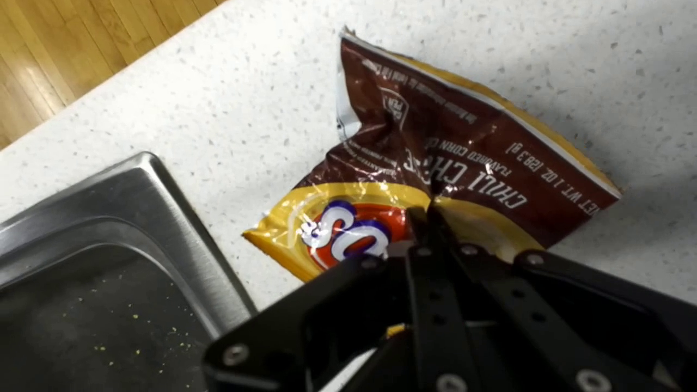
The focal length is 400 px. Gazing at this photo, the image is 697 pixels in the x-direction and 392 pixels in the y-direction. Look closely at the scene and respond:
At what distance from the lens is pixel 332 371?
0.356 ft

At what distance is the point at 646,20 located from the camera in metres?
0.157

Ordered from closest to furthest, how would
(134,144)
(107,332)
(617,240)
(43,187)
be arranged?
(617,240) → (134,144) → (43,187) → (107,332)

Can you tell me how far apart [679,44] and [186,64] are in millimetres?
222

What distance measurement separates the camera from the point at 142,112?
22.3 cm

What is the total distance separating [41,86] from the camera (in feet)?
4.210

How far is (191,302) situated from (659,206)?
0.888 feet

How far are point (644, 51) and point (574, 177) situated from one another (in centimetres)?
6.5

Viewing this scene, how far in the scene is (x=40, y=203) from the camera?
0.263m

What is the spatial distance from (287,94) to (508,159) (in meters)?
0.111

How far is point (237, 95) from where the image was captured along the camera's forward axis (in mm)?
207

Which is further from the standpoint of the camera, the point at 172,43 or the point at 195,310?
the point at 195,310

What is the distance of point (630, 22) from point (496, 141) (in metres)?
0.076

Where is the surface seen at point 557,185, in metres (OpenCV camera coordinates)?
(0.077, -0.002, 0.148)

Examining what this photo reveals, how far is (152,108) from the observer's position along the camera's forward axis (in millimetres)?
221

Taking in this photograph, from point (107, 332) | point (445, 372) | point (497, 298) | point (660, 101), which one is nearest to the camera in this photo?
point (445, 372)

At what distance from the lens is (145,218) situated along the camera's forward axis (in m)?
0.247

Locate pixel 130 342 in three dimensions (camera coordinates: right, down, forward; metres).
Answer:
(-0.270, 0.184, 0.485)

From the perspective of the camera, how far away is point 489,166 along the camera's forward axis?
15.2 cm

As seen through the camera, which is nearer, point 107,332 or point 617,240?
point 617,240

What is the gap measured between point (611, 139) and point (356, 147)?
0.371ft

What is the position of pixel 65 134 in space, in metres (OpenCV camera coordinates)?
(-0.174, -0.035, 0.241)

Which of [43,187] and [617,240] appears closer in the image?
[617,240]
